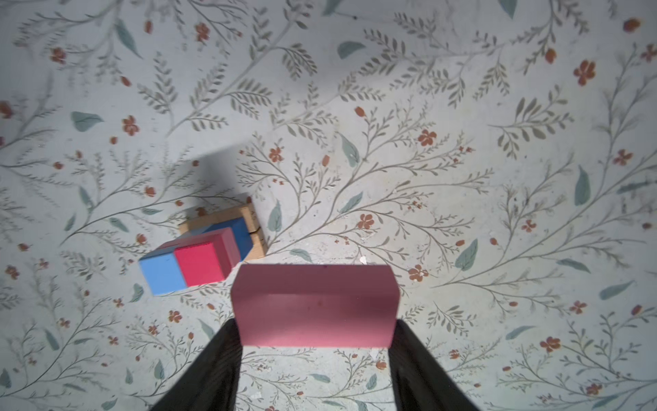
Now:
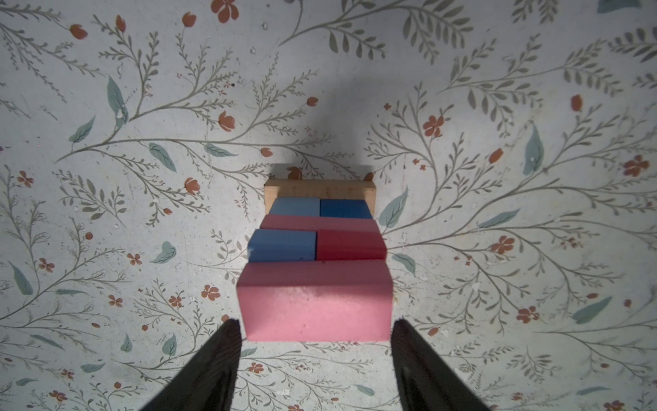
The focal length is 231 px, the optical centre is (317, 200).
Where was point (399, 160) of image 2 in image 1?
[263, 183]
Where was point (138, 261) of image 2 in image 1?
[121, 304]
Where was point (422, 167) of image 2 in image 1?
[281, 183]
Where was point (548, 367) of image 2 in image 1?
[464, 318]
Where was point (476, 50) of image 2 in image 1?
[279, 103]
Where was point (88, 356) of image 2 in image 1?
[104, 394]
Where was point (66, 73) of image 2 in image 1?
[56, 190]
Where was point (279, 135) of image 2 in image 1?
[183, 190]
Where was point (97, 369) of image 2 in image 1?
[113, 405]
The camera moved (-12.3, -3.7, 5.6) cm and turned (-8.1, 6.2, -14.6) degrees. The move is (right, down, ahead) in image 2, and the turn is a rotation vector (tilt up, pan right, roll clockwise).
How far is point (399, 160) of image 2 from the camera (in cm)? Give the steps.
Match in image 1: (263, 183)
Lens distortion: small
With the camera's turn undone = (263, 183) rotated by (8.1, -6.2, 14.6) degrees = (245, 132)
Shift in x = 245 - 399 = -154 px
Pixels from centre = 245 - 317 = -72 px
Depth = (focal length · move right - pixels from centre · move ahead) / shift = (231 · (-12.3) - (-72) · 5.6) / (-154) = (-2841.3 - (-403.2)) / (-154) = -2438.1 / (-154) = 15.8 cm
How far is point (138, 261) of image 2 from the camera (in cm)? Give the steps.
Match in image 1: (121, 304)
Lens distortion: small, but non-square pixels can throw off triangulation
Depth ≈ 19.8 cm
